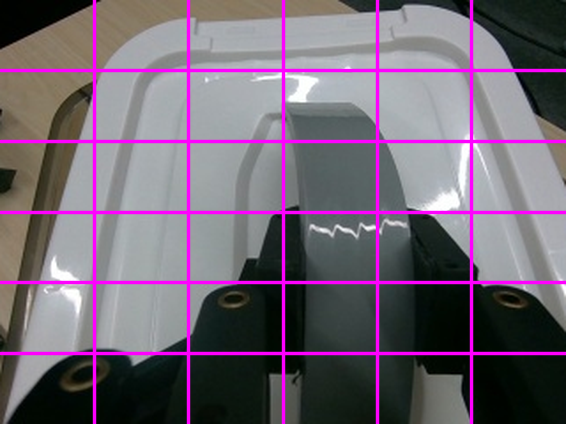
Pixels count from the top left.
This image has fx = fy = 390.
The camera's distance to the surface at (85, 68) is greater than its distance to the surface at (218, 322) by 37 centimetres.
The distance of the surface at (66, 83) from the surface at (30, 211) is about 15 centimetres.
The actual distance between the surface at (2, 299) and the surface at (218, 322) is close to 33 centimetres.
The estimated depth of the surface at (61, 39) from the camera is 46 centimetres.
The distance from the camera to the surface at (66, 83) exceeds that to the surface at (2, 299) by 11 centimetres.
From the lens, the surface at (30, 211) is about 35 centimetres away.
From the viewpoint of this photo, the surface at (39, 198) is 36 centimetres away.
